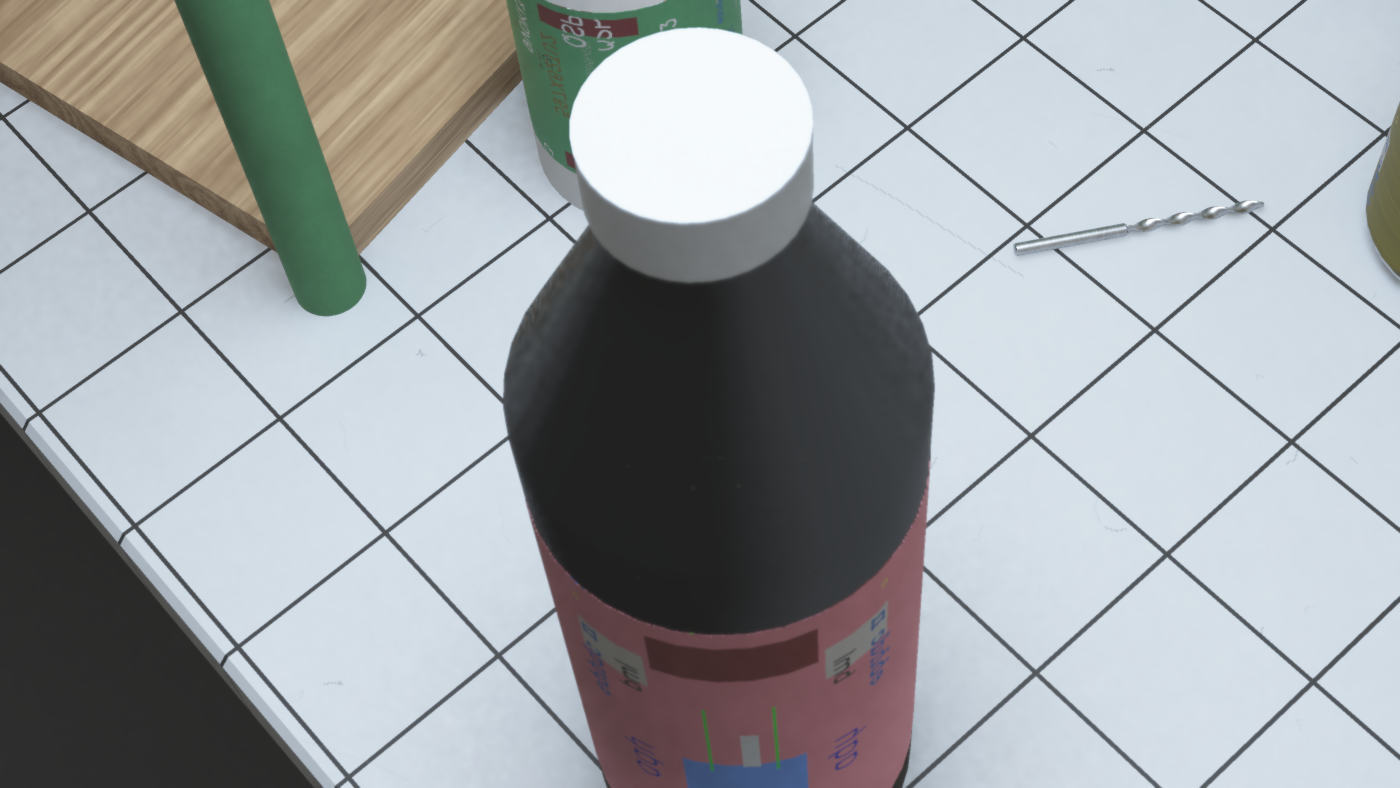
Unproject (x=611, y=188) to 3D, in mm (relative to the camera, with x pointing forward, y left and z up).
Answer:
(260, 11, 25)

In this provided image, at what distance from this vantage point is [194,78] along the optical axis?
522mm

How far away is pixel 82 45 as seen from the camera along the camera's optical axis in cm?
53.0

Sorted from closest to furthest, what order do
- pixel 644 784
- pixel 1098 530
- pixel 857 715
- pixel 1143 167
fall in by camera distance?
pixel 857 715 → pixel 644 784 → pixel 1098 530 → pixel 1143 167

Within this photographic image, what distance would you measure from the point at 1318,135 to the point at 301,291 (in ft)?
0.79

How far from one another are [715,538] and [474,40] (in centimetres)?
25.6

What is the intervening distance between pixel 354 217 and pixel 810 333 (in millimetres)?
236

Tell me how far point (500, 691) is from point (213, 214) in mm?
146

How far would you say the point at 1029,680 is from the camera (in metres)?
0.44

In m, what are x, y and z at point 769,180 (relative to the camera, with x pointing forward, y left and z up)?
(0.259, -0.008, 0.026)

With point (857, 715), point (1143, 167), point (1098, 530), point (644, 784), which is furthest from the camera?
point (1143, 167)

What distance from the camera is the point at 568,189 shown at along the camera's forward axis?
19.93 inches

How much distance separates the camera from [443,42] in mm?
524

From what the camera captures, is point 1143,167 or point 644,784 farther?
point 1143,167

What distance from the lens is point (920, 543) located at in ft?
1.12

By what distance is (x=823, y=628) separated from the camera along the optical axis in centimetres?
32.5

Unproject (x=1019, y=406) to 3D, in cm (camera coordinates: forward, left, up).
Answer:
(47.6, -7.1, -0.3)

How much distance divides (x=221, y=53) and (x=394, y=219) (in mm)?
100

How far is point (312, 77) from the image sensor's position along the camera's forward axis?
0.52m

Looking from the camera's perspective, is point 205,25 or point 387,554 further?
point 387,554

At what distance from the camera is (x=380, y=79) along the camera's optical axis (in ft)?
1.70

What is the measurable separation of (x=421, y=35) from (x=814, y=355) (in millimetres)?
266
